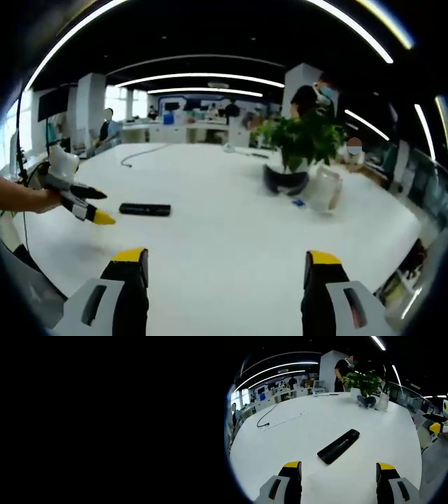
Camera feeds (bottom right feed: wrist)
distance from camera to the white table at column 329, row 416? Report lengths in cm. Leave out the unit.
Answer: 35.5
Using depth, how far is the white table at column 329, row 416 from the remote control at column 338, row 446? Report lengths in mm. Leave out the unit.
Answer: 199
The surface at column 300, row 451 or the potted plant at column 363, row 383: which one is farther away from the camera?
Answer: potted plant at column 363, row 383
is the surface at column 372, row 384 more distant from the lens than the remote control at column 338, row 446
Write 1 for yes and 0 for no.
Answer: 1
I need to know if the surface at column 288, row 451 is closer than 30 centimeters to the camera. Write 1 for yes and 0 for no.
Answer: 1
